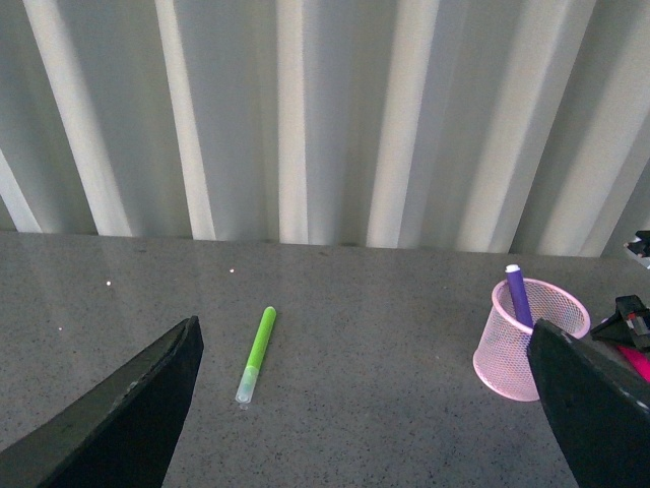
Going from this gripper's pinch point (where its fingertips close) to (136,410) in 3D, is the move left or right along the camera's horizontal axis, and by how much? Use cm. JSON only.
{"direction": "left", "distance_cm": 4.2}

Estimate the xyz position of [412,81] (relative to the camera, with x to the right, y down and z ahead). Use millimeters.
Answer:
(113, -215, 518)

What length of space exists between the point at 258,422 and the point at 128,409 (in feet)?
1.124

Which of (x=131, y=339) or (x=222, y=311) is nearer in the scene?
(x=131, y=339)

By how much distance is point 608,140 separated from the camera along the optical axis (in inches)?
22.30

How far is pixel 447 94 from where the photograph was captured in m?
0.559

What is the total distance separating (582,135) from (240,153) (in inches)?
20.07

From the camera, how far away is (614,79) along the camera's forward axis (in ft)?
1.770

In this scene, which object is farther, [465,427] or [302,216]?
[302,216]

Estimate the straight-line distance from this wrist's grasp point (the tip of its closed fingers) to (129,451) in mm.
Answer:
55

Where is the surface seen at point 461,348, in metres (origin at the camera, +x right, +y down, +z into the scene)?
(0.163, 0.117, 0.482)

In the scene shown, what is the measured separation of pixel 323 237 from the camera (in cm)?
67.2

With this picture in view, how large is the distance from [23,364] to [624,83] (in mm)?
803

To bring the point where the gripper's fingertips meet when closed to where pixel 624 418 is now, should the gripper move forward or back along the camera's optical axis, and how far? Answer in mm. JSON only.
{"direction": "back", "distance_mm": 30}

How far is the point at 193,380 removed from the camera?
96mm

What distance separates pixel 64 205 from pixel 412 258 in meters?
0.579

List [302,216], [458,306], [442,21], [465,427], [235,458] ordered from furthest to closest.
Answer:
[302,216] → [458,306] → [442,21] → [465,427] → [235,458]

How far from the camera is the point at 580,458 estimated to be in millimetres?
82

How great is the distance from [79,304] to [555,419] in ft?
1.847

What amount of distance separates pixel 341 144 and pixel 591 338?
42.1cm

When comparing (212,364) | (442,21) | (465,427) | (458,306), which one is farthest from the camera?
(458,306)

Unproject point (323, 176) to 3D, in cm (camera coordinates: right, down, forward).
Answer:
(-0.2, -11.1, 61.0)

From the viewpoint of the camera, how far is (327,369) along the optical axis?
0.443 m

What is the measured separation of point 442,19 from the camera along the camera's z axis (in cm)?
48.3

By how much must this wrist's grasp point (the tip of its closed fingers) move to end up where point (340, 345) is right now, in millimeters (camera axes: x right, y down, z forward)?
(10, 90, 373)

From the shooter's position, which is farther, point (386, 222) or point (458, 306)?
point (386, 222)

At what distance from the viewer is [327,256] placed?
643mm
